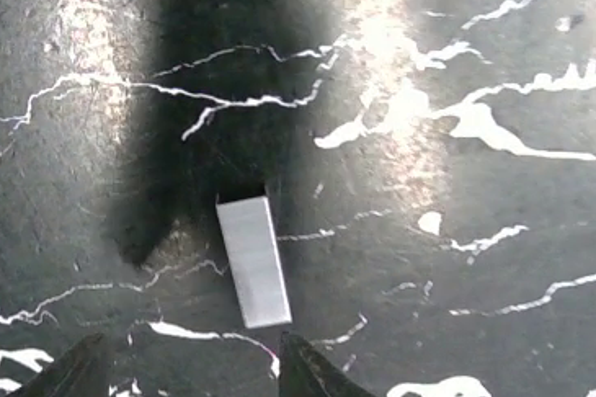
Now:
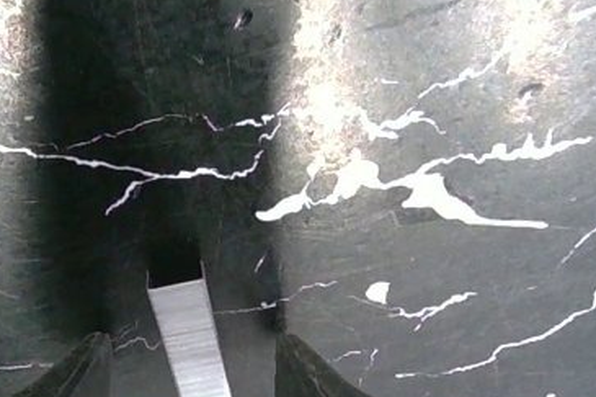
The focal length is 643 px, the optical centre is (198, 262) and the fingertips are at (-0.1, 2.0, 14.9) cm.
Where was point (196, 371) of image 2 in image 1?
[260, 294]
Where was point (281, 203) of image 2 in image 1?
[338, 130]
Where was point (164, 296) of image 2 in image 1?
[231, 214]
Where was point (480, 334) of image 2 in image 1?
[534, 270]
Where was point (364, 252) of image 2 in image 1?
[416, 181]
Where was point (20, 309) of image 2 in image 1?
[105, 229]
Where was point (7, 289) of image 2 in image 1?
[95, 210]
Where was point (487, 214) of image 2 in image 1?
[534, 145]
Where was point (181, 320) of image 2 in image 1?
[246, 238]
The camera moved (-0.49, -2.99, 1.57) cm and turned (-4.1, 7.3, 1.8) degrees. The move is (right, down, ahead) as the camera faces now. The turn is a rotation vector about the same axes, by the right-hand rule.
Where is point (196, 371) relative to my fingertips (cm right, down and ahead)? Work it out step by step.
Match in image 1: (260, 294)
Lens distortion: small
Without the rotation = (260, 294) rotated by (4.1, -7.3, -1.8) degrees = (178, 247)
Parallax in y = 247 - 371 = -124 px
Pixels from centre = 247 - 262 = -15 px
Depth = (focal length * move down - pixels from centre * move ahead) / parallax = (643 * (-2.99) - (-15) * 1.57) / (-124) = (-1922.57 - (-23.55)) / (-124) = -1899.02 / (-124) = 15.3 cm
Right of the camera = (x - centre x) * depth / focal length = (196 - 198) * 15.3 / 643 = 0.0 cm
Down from the camera = (y - centre y) * depth / focal length = (371 - 262) * 15.3 / 643 = 2.6 cm
From the fingertips = (right, down, depth) - fingertips = (0.0, 2.6, 15.3) - (-0.1, 2.0, 14.9) = (0.1, 0.6, 0.4) cm
If I closed now, would that point be between the fingertips? yes
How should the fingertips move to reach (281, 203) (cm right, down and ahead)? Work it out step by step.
Match in image 1: (338, 130)
Lens distortion: small
Without the rotation = (338, 130) rotated by (4.1, -7.3, -1.8) degrees = (251, 81)
Parallax in y = 81 - 203 = -122 px
Pixels from centre = 81 - 262 = -181 px
Depth = (focal length * move down - pixels from centre * move ahead) / parallax = (643 * (-2.99) - (-181) * 1.57) / (-122) = (-1922.57 - (-284.17)) / (-122) = -1638.4 / (-122) = 13.4 cm
Right of the camera = (x - centre x) * depth / focal length = (281 - 198) * 13.4 / 643 = 1.7 cm
Down from the camera = (y - centre y) * depth / focal length = (203 - 262) * 13.4 / 643 = -1.2 cm
From the fingertips = (right, down, depth) - fingertips = (1.7, -1.2, 13.4) - (-0.1, 2.0, 14.9) = (1.8, -3.2, -1.5) cm
If I closed now, would that point be between the fingertips? no
